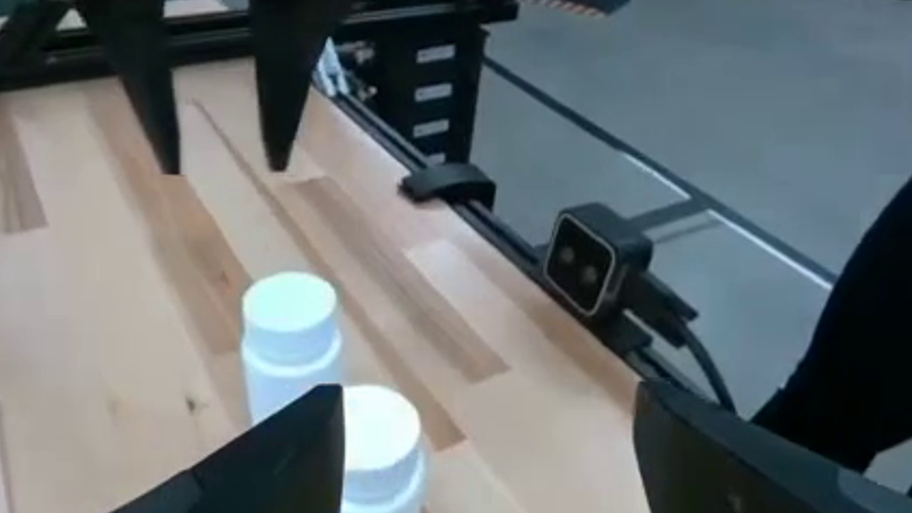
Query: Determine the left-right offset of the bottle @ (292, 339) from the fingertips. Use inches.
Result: 2.5in to the left
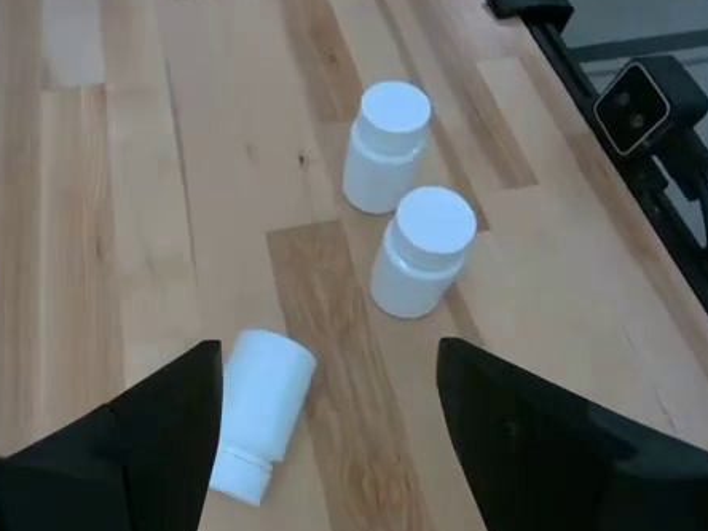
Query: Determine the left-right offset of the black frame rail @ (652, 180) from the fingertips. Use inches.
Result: 8.6in to the right
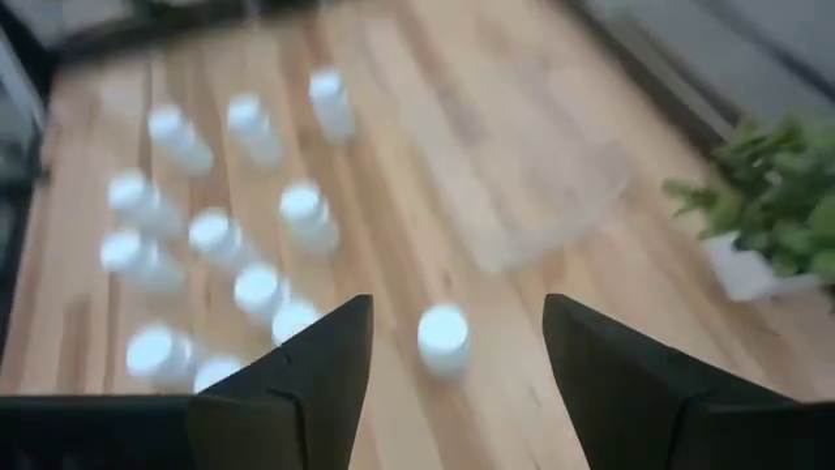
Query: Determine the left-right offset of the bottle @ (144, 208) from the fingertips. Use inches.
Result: 10.9in to the left
